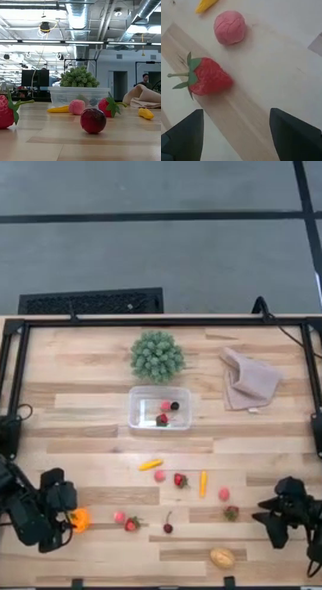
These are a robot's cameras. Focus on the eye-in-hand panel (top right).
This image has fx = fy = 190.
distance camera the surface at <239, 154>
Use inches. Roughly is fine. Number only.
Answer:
5
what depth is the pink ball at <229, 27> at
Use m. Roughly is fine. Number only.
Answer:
0.15
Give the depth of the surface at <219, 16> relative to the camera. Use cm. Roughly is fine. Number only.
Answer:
16
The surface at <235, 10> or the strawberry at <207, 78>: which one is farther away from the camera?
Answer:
surface at <235, 10>
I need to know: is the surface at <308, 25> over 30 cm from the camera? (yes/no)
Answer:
No
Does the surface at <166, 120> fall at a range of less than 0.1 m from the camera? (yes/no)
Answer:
No
